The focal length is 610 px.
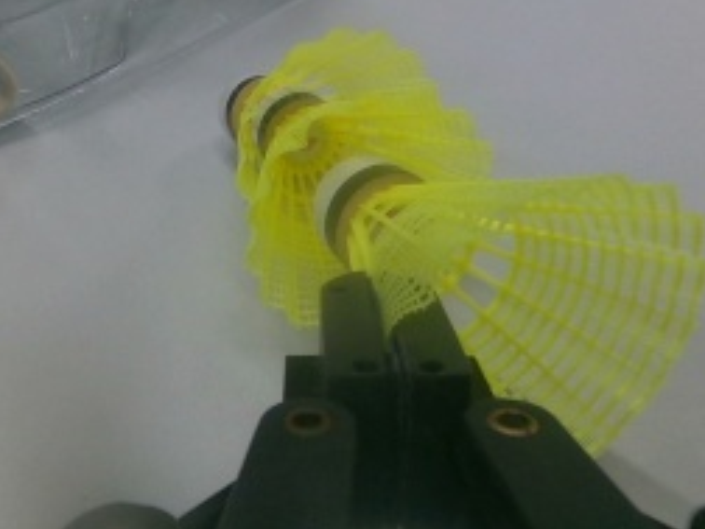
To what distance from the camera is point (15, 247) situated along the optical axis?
205 mm

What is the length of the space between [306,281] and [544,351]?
56 mm

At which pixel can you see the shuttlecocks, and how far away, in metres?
(398,186), 0.108 metres

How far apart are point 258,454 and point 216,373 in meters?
0.101

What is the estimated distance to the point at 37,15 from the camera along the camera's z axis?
326 millimetres

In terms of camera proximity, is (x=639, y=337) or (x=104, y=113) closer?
(x=639, y=337)

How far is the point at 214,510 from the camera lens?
0.064 meters

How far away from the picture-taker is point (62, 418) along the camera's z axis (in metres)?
0.158

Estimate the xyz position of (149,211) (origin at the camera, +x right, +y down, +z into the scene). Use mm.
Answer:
(-71, -19, 209)

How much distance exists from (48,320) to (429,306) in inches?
5.35

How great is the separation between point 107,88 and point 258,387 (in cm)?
17.9

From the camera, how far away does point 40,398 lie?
0.162 m

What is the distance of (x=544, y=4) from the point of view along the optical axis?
26.9cm

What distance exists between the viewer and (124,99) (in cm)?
26.1

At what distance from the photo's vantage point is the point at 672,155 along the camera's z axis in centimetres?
19.7

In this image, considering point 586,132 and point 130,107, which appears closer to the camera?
point 586,132

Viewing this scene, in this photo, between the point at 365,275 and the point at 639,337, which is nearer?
the point at 365,275

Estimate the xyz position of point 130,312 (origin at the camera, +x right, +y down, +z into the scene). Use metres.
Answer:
(-0.067, 0.014, 0.180)
